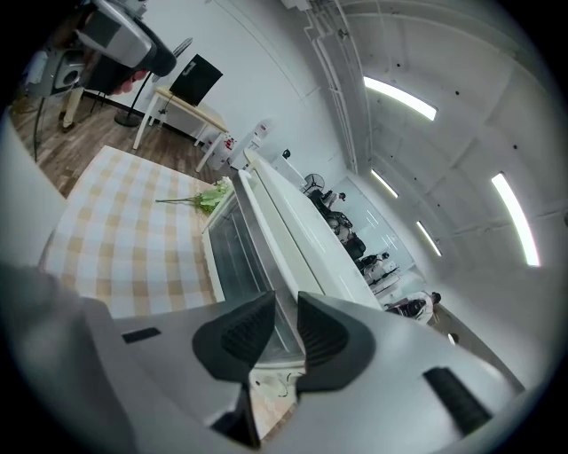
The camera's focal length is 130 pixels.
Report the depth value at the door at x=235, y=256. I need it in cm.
Roughly 26.1 centimeters
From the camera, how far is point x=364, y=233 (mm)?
Roughly 4569 millimeters
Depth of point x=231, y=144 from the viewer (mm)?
Roughly 2043 millimeters
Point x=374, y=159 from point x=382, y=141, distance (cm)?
Roughly 112.9 centimeters
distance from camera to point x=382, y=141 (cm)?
Roughly 325.6 centimeters
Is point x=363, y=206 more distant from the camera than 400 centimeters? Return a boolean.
True
